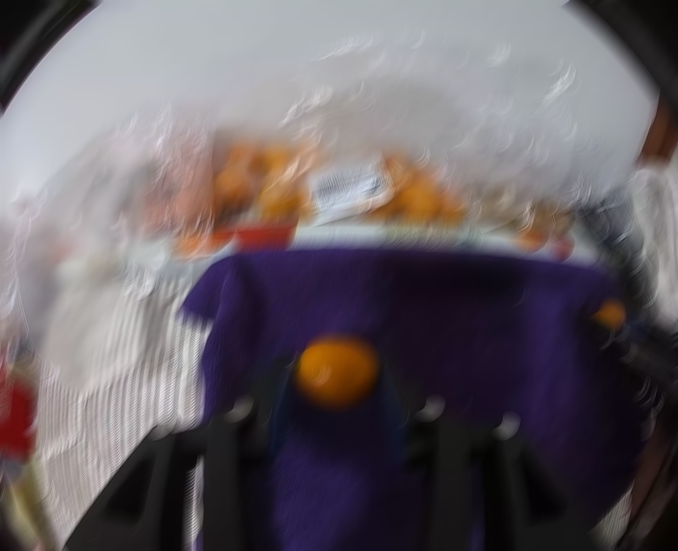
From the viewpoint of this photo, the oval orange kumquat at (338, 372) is 103 mm away.
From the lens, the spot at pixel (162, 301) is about 160 mm away.
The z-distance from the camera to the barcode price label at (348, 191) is 178 mm.
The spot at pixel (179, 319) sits 154 mm from the camera.
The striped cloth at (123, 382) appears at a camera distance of 128 mm.
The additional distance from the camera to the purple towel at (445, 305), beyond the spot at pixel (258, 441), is 87 mm.
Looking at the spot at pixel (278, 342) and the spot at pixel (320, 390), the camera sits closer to the spot at pixel (320, 390).
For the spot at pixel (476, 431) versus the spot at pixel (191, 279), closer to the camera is the spot at pixel (476, 431).
